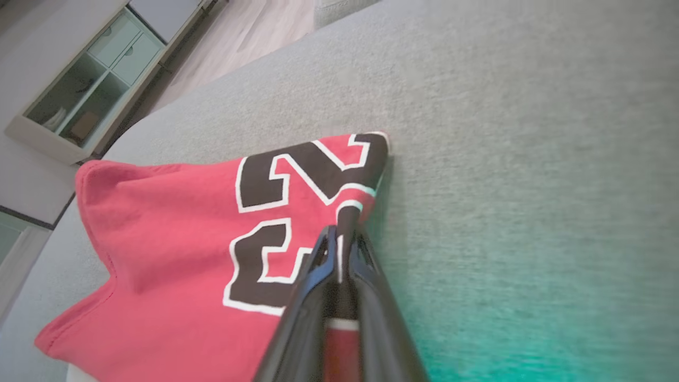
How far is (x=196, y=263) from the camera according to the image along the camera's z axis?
13.0 cm

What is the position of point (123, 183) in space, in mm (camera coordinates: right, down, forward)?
(-140, -19, 165)

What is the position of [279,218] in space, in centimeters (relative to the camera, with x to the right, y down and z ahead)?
(-2.7, 0.3, 11.8)

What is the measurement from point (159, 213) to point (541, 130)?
0.194 m

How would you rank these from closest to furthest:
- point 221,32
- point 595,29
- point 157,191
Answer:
point 595,29
point 157,191
point 221,32

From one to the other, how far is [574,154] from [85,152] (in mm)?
2227

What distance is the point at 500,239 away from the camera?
92 millimetres

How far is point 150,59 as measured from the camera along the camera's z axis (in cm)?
180.0

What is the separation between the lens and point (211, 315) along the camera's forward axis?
11.2 cm

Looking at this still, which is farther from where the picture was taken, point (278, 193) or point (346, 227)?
point (278, 193)

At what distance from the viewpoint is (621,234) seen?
3.02 inches

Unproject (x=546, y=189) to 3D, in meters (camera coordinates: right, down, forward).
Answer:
(0.074, -0.008, 0.092)

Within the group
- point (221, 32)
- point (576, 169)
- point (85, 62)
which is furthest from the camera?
point (221, 32)

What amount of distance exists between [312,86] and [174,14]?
8.440 feet

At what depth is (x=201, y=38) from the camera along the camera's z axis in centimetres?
214.9

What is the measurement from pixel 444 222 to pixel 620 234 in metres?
0.053

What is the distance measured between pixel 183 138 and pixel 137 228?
0.510 feet

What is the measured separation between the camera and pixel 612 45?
0.104 metres

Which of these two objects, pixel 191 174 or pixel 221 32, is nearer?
pixel 191 174

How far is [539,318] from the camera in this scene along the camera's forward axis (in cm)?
7.8

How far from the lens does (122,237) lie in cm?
15.3

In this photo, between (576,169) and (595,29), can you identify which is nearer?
(576,169)
